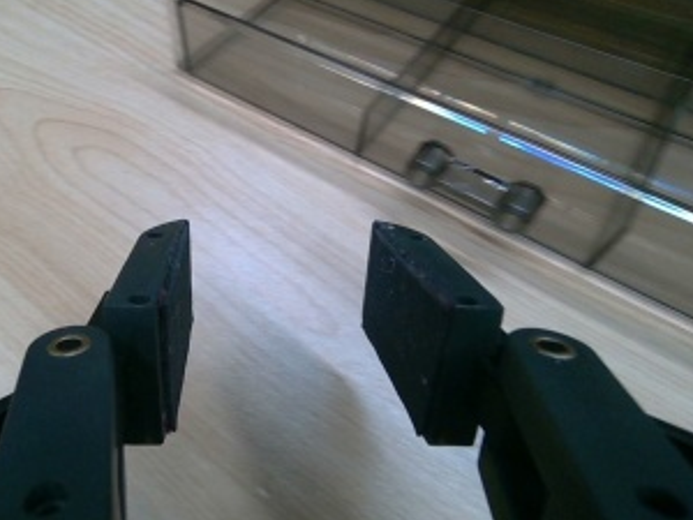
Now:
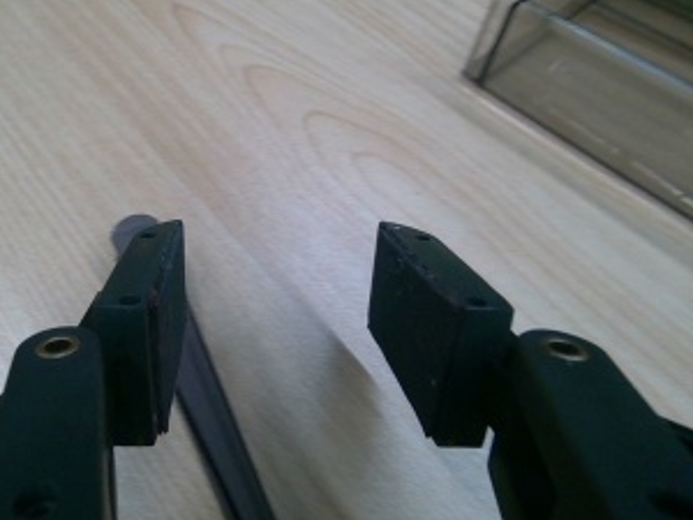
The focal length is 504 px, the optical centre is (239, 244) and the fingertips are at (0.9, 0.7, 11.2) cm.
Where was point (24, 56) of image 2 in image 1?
out of view
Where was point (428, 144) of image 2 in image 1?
[142, 129]
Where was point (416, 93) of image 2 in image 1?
[137, 89]
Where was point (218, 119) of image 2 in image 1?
out of view
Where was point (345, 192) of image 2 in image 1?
[63, 183]
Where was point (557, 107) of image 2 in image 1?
[251, 82]
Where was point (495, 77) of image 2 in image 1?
[202, 66]
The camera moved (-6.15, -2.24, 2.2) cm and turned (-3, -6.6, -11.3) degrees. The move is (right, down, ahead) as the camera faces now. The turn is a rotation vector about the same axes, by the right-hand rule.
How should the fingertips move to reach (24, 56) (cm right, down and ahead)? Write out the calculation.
In image 1: out of view, so can't triangulate
Depth ≈ 17.7 cm
Right of the camera = (x - centre x) * depth / focal length = (24 - 239) * 17.7 / 504 = -7.6 cm
Down from the camera = (y - centre y) * depth / focal length = (56 - 244) * 17.7 / 504 = -6.6 cm
From the fingertips = (right, down, depth) - fingertips = (-7.6, -6.6, 17.7) - (0.9, 0.7, 11.2) = (-8.5, -7.3, 6.5) cm
Between the fingers? no
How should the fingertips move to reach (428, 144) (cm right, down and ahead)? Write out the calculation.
In image 1: (142, 129)
Lens distortion: small
Without the rotation = (142, 129) rotated by (3, 6.6, 11.3) degrees = (227, 91)
Shift in x = 227 - 428 = -201 px
Pixels from centre = 227 - 239 = -12 px
Depth = (focal length * move right - pixels from centre * move ahead) / shift = (504 * (-6.15) - (-12) * 2.2) / (-201) = (-3099.6 - (-26.4)) / (-201) = -3073.2 / (-201) = 15.3 cm
Right of the camera = (x - centre x) * depth / focal length = (428 - 239) * 15.3 / 504 = 5.7 cm
Down from the camera = (y - centre y) * depth / focal length = (144 - 244) * 15.3 / 504 = -3.0 cm
From the fingertips = (right, down, depth) - fingertips = (5.7, -3.0, 15.3) - (0.9, 0.7, 11.2) = (4.8, -3.7, 4.1) cm
Between the fingers? no
